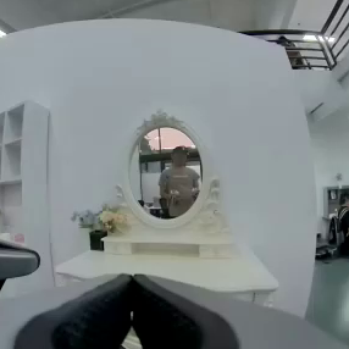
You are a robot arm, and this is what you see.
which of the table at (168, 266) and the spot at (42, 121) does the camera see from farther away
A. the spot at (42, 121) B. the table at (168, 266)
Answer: A. the spot at (42, 121)
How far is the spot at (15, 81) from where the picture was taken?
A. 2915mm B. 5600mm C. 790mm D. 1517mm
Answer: D. 1517mm
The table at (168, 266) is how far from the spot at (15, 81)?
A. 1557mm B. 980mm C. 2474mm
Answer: C. 2474mm
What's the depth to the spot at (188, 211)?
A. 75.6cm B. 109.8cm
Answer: B. 109.8cm
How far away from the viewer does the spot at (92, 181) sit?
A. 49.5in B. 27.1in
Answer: A. 49.5in
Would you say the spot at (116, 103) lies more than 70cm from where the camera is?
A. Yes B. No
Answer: A. Yes
